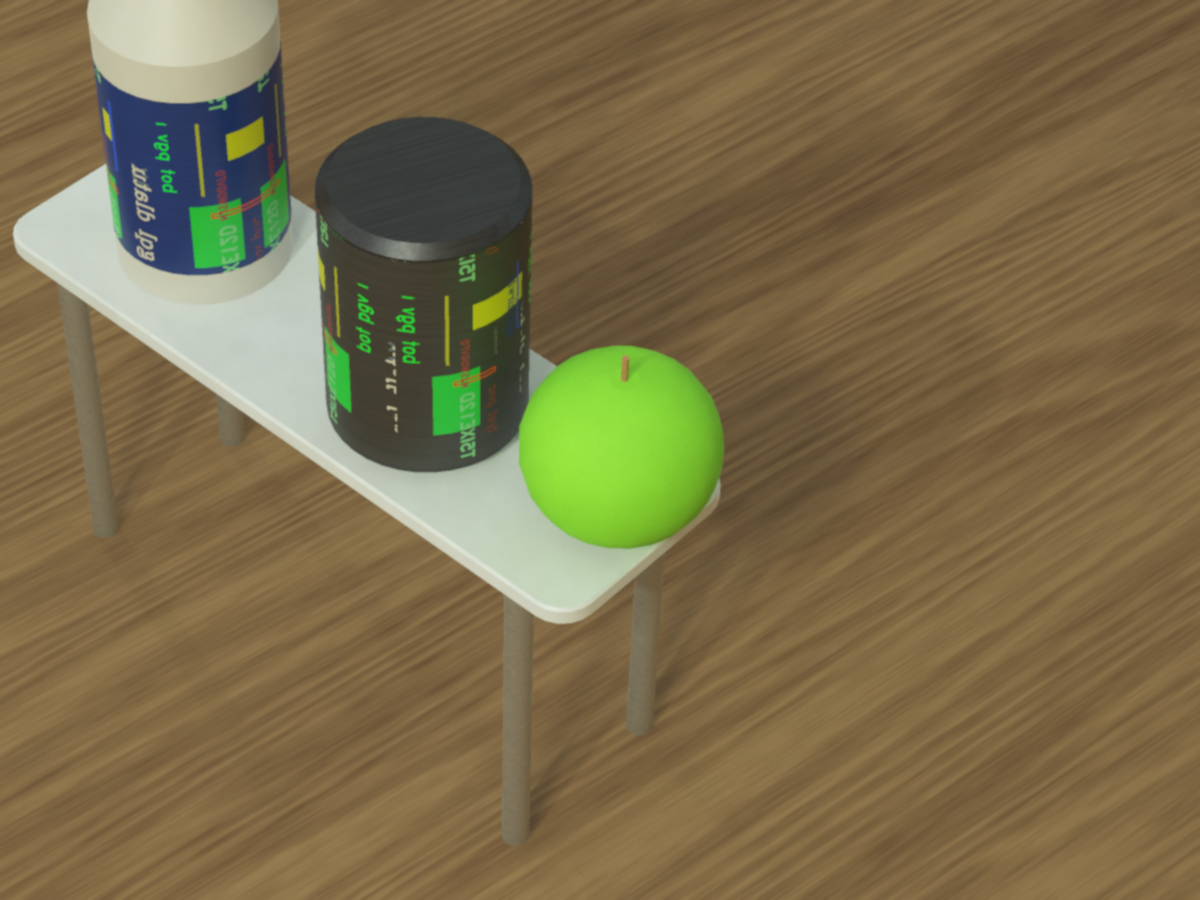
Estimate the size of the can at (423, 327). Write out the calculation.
Actual size ≈ 12.6 cm
Endpoints: (423, 117), (423, 472)
Apparent size = 472 − 117 = 355 px
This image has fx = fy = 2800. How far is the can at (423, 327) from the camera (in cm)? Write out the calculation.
Depth = focal length × actual size ÷ apparent size = 2800 × 12.6 ÷ 355 = 99.4 cm
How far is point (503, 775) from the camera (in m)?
1.060
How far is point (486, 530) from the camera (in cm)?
98.8
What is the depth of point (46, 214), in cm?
109.7
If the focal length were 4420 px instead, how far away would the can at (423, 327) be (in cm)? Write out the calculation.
Depth = focal length × actual size ÷ apparent size = 4420 × 12.6 ÷ 355 = 156.9 cm
